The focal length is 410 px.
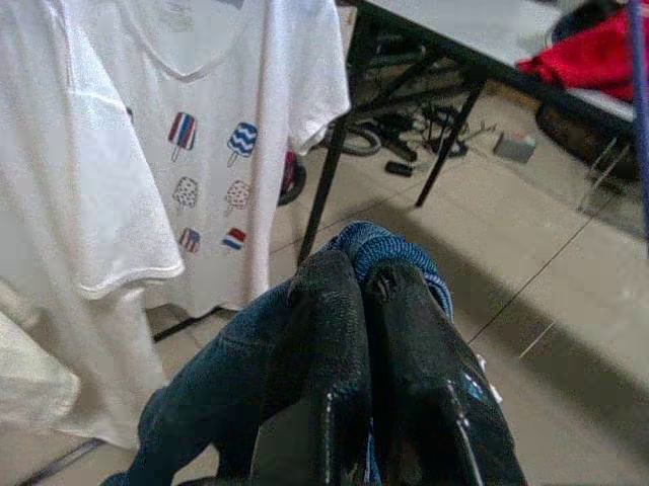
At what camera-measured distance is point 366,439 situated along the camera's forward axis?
0.205ft

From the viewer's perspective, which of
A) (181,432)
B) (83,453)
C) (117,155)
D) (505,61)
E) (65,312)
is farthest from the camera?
(83,453)

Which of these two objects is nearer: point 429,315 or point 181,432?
point 429,315

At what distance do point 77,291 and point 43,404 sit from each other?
0.11m

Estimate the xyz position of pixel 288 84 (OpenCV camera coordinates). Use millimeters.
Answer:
(-48, -193, 504)

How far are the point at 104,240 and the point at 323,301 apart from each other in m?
0.37

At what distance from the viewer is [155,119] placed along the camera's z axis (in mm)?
523

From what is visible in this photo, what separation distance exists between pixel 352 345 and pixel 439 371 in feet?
0.04

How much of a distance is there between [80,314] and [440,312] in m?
0.49

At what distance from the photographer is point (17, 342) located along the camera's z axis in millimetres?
386

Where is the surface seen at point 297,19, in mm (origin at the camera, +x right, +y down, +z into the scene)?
(-34, -248, 458)

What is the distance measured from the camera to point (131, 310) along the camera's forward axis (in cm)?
48.5

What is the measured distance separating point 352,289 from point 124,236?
373 mm

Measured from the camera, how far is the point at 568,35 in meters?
0.59

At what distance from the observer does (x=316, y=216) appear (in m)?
0.99

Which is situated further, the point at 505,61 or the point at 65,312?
the point at 505,61

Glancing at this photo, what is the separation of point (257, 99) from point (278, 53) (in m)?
0.06

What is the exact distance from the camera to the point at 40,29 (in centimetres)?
29.0

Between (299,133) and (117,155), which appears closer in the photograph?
(117,155)

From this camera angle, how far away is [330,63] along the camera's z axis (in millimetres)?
493

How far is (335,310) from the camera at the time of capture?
0.228 ft

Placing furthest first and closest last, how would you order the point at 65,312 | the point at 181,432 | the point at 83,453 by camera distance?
the point at 83,453
the point at 65,312
the point at 181,432

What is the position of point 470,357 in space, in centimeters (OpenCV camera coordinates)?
(2.2, 1.8, 6.4)
